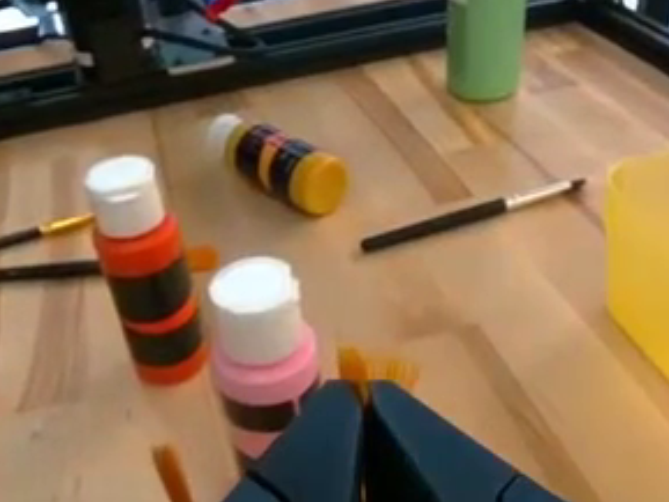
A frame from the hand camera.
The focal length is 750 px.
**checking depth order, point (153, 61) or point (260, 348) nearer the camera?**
Point (260, 348)

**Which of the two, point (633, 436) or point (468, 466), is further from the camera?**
Point (633, 436)

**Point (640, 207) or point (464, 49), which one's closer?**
Point (640, 207)

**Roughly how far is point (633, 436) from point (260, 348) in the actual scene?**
~6.2 inches

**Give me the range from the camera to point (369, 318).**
~13.9 inches

